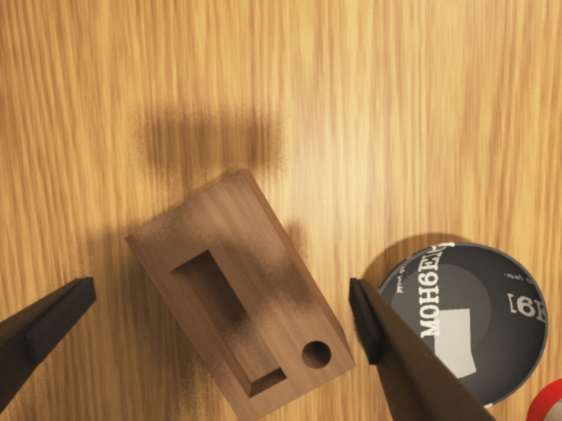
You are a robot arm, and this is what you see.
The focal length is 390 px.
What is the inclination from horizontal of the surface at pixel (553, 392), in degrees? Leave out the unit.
90
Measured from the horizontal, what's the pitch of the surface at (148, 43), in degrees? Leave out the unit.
0
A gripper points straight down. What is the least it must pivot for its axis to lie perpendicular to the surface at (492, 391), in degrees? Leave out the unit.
73
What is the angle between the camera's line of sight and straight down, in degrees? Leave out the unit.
6
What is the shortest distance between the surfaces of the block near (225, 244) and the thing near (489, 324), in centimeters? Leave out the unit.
1
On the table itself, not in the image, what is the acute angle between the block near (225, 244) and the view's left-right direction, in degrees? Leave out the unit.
60
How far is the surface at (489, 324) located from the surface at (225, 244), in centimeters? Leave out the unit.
18
